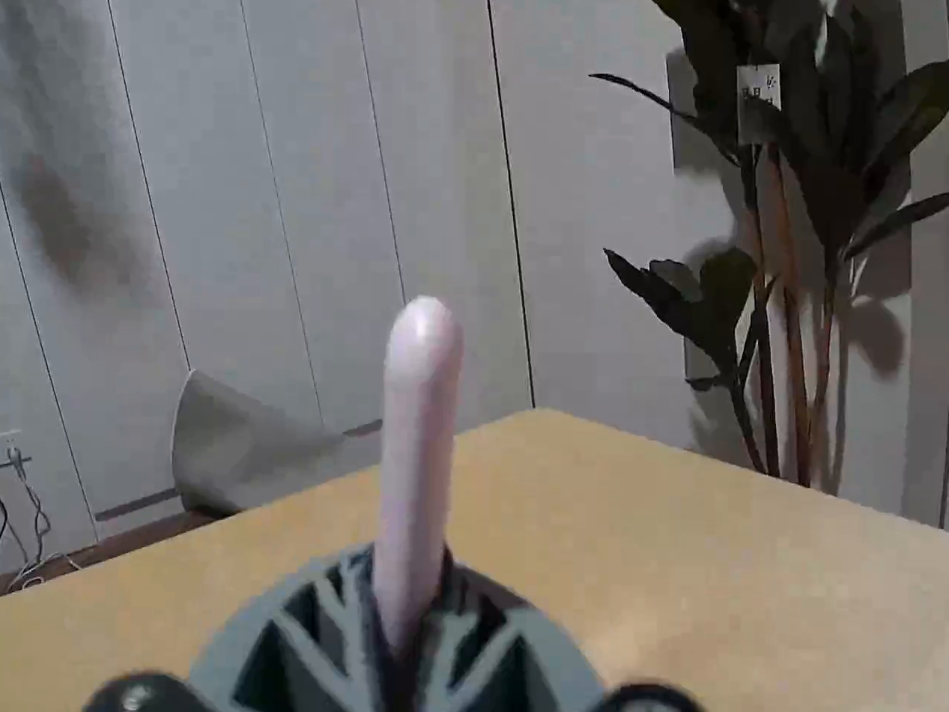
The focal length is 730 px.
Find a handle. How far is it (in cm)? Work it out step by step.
Position in the image: (416, 446)
Edge pixels: (397, 655), (429, 296)
Apparent span = sqrt((429 - 397)^2 + (655 - 296)^2) = 360 px
Actual span ≈ 4.9 cm
Depth = focal length * actual span / apparent span = 730 * 4.9 / 360 = 9.9 cm
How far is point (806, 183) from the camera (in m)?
1.119
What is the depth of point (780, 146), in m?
1.123
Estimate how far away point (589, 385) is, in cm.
219.6
